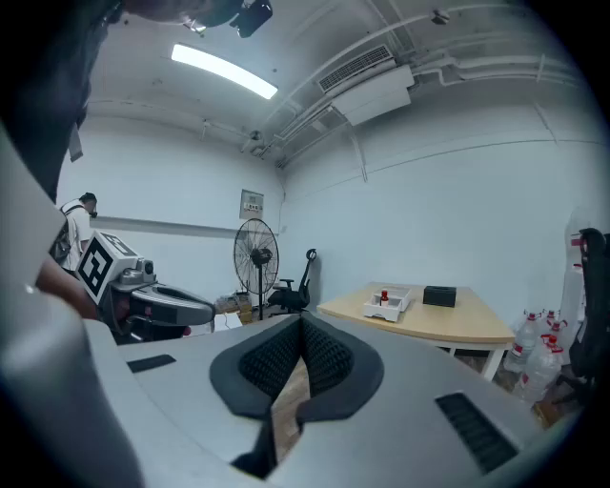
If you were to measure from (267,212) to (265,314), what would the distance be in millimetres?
1835

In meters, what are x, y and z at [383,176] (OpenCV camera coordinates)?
(0.937, -0.770, 1.515)

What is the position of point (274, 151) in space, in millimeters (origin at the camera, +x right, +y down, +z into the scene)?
(-610, -1756, 2505)

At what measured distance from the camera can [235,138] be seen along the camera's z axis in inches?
81.94

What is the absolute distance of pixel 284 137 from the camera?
83.10 inches

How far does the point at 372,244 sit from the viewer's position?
1.594m

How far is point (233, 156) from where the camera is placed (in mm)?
2189

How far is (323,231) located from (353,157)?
1156 mm

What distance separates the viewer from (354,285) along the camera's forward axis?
171.5 centimetres

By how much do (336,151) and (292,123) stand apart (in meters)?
0.817

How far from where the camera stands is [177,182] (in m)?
1.572

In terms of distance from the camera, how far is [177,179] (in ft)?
5.142

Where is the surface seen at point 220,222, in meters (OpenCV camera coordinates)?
(-1.322, -0.289, 2.047)

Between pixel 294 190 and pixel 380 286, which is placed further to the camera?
pixel 294 190

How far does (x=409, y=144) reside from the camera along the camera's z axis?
4.153ft

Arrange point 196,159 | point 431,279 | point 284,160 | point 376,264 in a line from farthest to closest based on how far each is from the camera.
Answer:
1. point 284,160
2. point 196,159
3. point 376,264
4. point 431,279

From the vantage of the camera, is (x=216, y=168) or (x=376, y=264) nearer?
(x=376, y=264)

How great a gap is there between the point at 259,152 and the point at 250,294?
2.637 meters

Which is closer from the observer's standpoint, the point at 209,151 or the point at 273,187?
the point at 209,151

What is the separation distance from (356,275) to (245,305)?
1706 millimetres

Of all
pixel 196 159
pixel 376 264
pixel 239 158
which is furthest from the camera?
pixel 239 158

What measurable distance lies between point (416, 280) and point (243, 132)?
3.123 m

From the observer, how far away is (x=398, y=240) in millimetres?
1376
